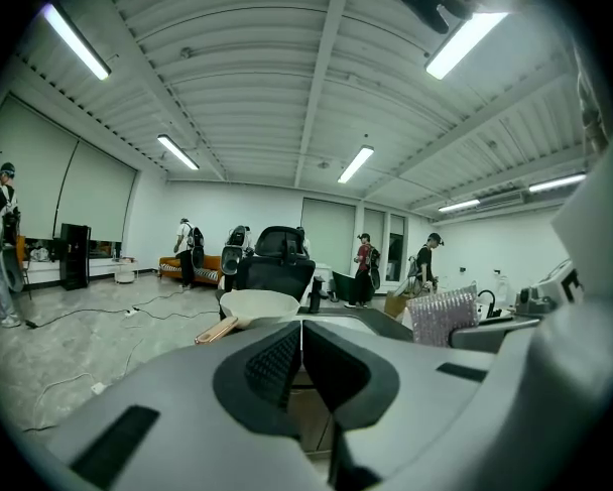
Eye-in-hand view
real distance the office chair at (x=281, y=255) to the spot at (x=393, y=175): 3.06 metres.
camera range to the pan at (x=258, y=302): 0.64 metres.
the office chair at (x=281, y=255) observed depth: 0.83 metres.
Euclidean distance the pan at (x=258, y=302) to the spot at (x=199, y=317): 1.81 metres.
the spot at (x=304, y=226) depth value: 4.01 metres.
Distance (the spot at (x=282, y=158), the spot at (x=207, y=251)): 2.93 metres.
camera-to-spot at (x=208, y=144) distance: 2.27 metres.
